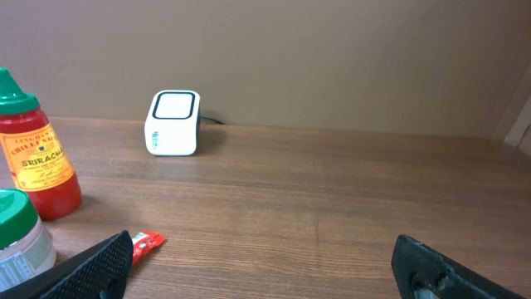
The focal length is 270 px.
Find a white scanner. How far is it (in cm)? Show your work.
Pixel: (172, 121)
Edge pixels: (145, 122), (199, 122)
Span in pixels = 199 - 145 = 54 px
True span ≈ 9.5 cm
Depth = focal length · true span / span in pixels = 270 · 9.5 / 54 = 47.5 cm
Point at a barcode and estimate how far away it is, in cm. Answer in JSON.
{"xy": [15, 271], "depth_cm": 23.7}
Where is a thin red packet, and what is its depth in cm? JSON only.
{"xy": [148, 239], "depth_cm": 30.6}
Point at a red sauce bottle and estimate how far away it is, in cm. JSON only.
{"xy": [43, 174], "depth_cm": 31.0}
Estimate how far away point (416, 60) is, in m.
0.55
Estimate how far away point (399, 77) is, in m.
0.57
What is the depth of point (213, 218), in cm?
35.7
